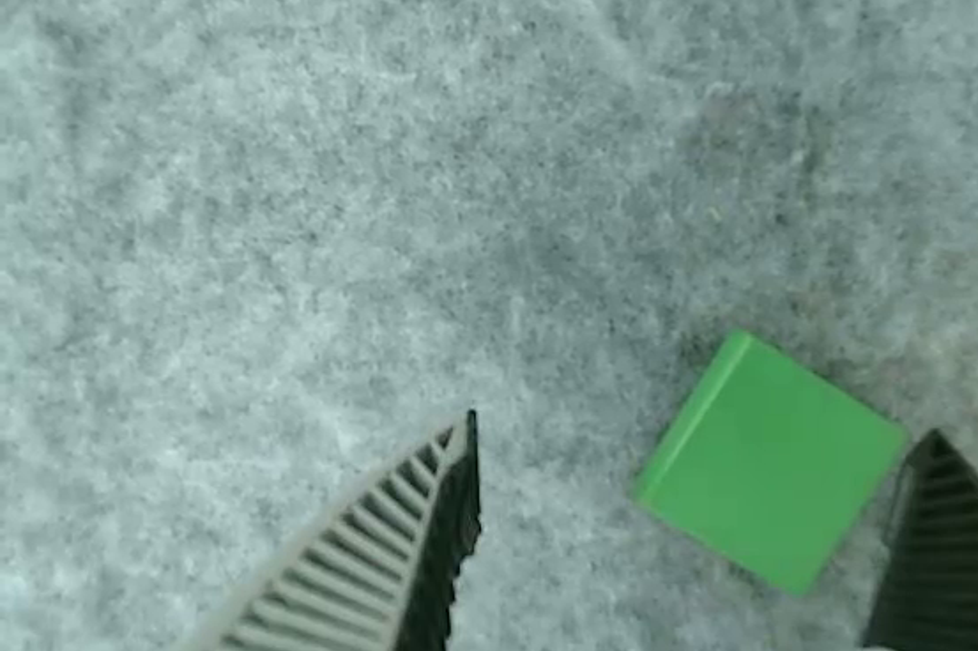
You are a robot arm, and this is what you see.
Query: I'm about to grab the green square. How wide is it?
Result: 0.034 m
Query: How far into the scene is the green square, counting from the camera?
Result: 0.131 m
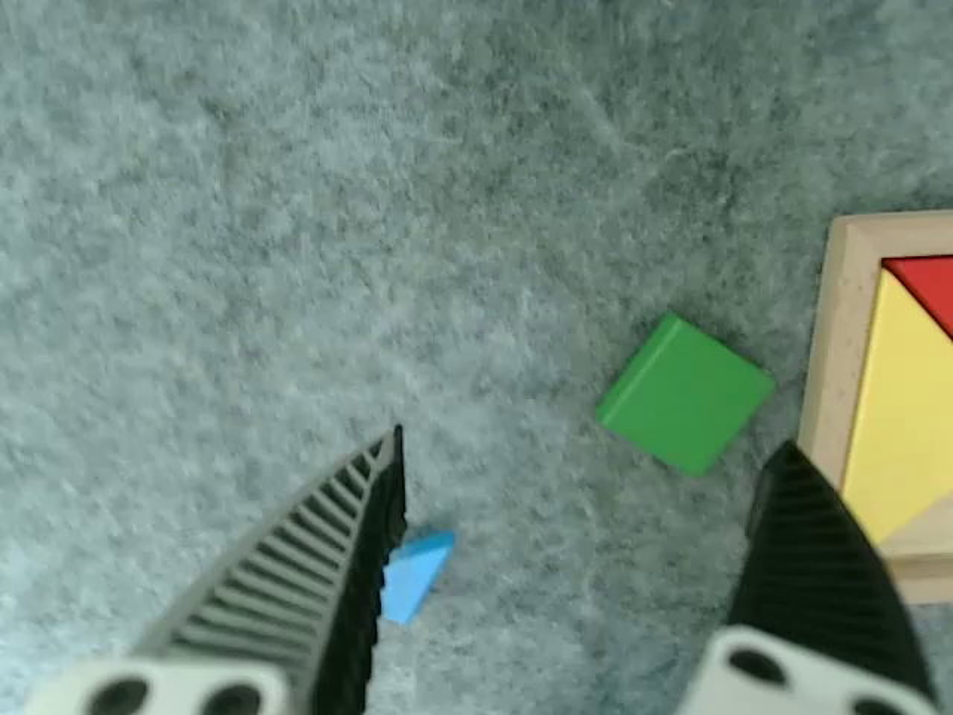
Query: How far into the scene is the green square, counting from the camera?
Result: 0.171 m
